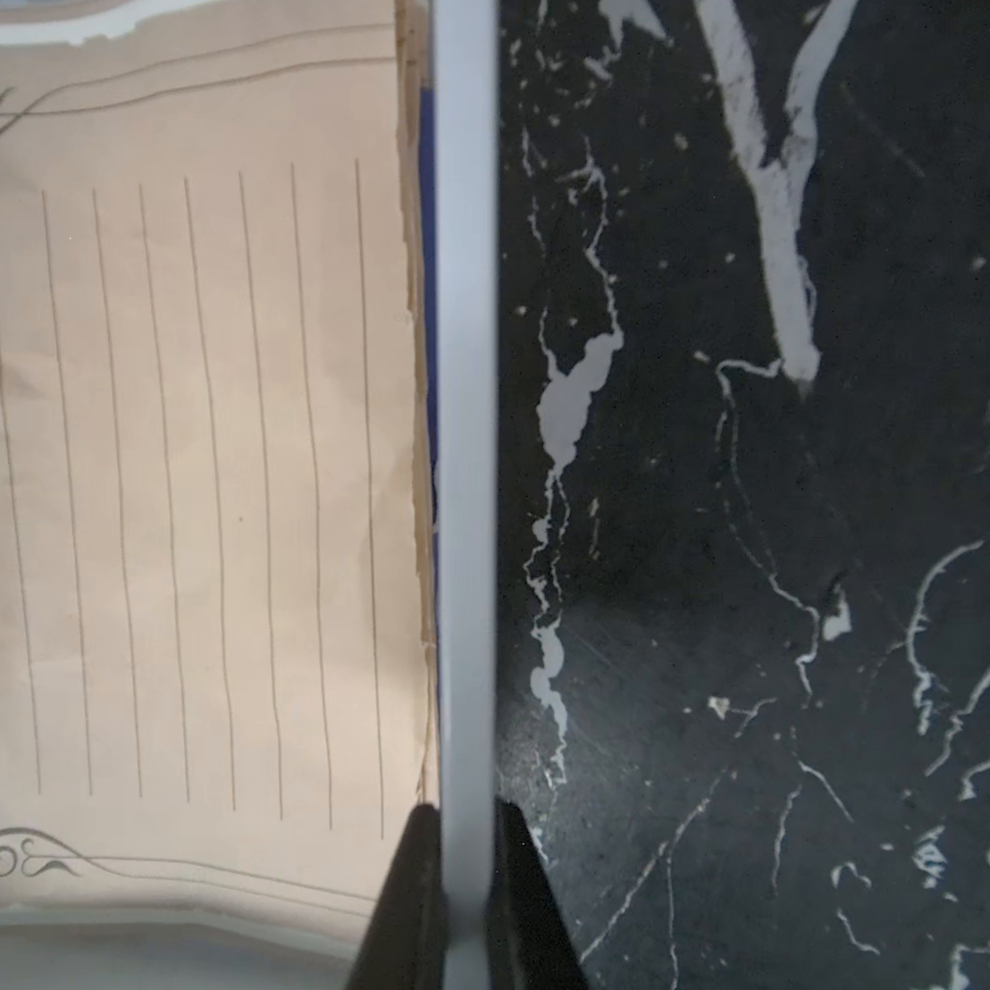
If you want to line up with the tan ruled stationery paper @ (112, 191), is it a left or a right move? -> Left
Please estimate how far the tan ruled stationery paper lies ahead of the gripper tips along its pointing axis. (in cm) Roughly is fine. Say it as you would aloud. -> Seven centimetres
How far is the tan ruled stationery paper displaced vertically from the end effector's aim, in the end effector frame? (in cm) Roughly is fine. Say it as you would aloud. -> Eight centimetres up
